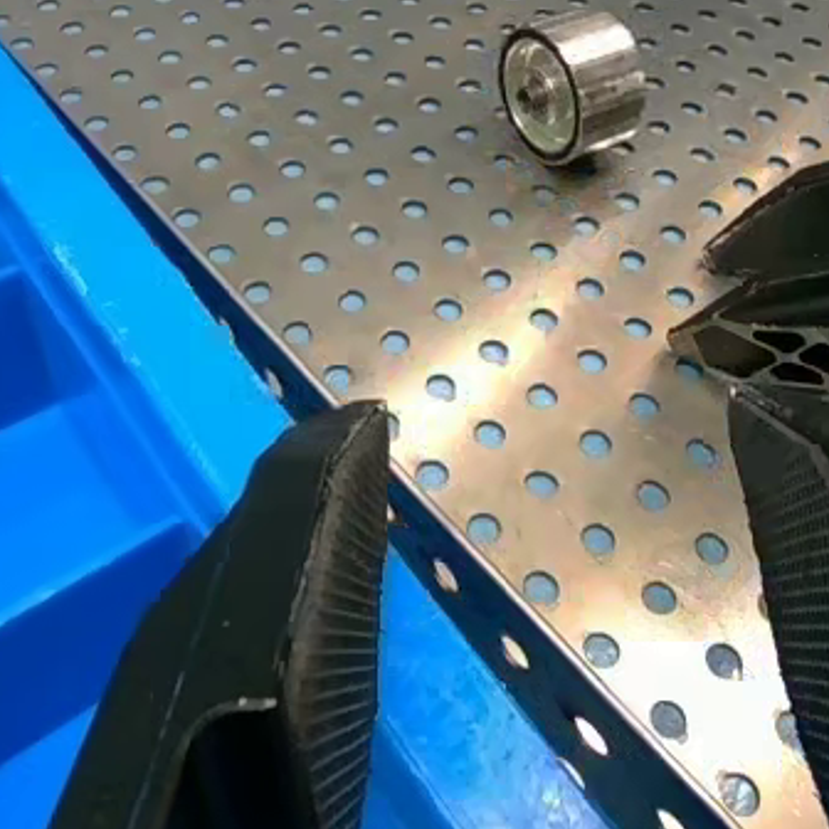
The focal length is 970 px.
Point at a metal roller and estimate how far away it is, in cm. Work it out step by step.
Position in the image: (573, 90)
Endpoints: (553, 18), (593, 152)
Size in pixels = √((593 - 553)² + (152 - 18)²) = 140 px
Real size ≈ 3.9 cm
Depth = focal length · real size / size in pixels = 970 · 3.9 / 140 = 27.0 cm
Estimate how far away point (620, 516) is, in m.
0.205
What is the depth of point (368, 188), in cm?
27.6
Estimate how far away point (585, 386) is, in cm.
22.9
